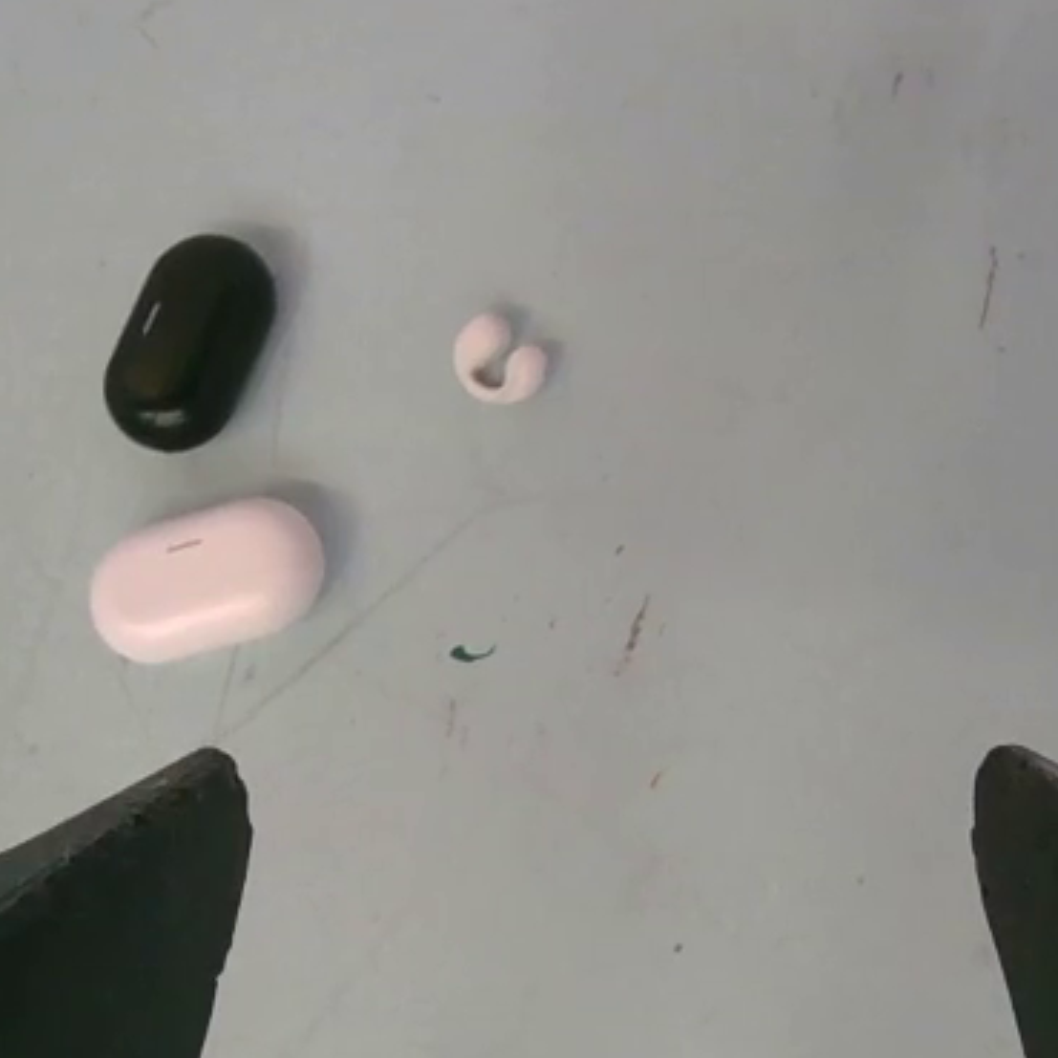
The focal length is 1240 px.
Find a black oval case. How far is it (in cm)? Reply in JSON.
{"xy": [207, 305], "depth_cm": 35.5}
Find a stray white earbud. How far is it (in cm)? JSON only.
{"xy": [485, 336], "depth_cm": 35.4}
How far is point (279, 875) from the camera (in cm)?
34.1
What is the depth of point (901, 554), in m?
0.337
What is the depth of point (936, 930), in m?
0.316
